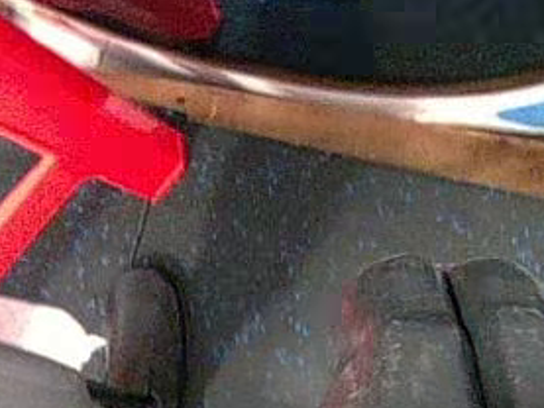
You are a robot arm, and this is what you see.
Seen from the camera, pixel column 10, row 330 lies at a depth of 71.1 centimetres.
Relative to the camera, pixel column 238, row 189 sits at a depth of 67.9 centimetres.
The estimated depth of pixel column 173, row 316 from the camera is 65.5 centimetres.
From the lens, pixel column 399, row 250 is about 63.7 centimetres away.
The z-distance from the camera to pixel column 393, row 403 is 6.4 centimetres.
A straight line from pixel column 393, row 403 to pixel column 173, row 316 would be 60.3 centimetres long.
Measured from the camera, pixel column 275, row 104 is 73.5 centimetres away.
